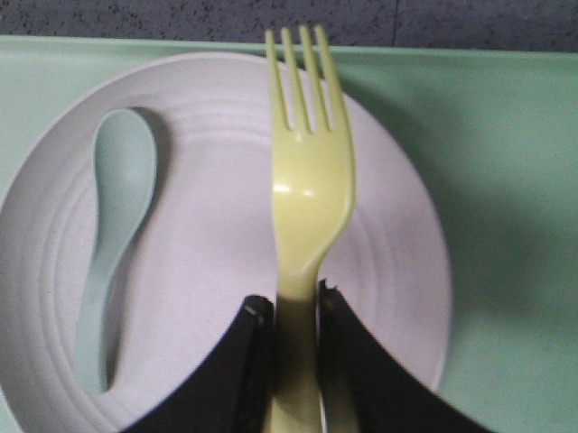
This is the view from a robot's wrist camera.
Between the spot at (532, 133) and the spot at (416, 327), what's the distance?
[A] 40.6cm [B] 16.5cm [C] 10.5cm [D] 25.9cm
[C]
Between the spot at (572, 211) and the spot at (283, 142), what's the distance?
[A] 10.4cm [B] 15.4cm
[B]
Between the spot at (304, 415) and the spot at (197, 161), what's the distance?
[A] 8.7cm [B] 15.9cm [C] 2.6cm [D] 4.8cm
[B]
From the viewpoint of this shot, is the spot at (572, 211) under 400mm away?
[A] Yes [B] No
[A]
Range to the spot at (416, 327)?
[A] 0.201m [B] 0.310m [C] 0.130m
[A]
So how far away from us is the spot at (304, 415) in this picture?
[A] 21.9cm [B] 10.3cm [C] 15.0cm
[B]
